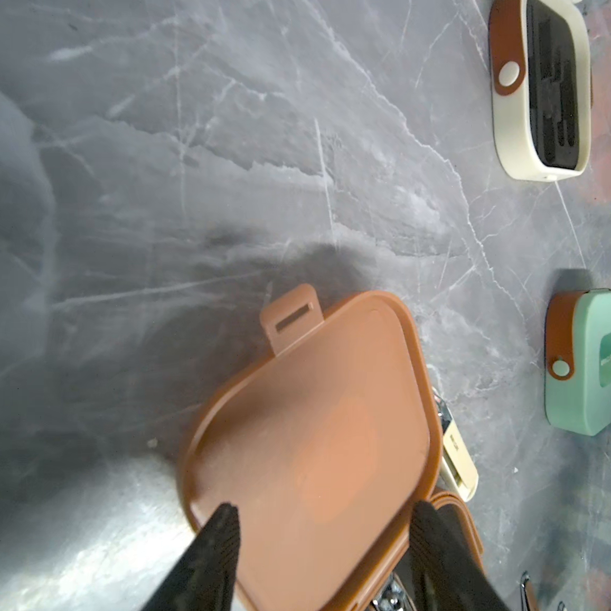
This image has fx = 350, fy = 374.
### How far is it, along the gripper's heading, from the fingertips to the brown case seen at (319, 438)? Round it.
0.04 m

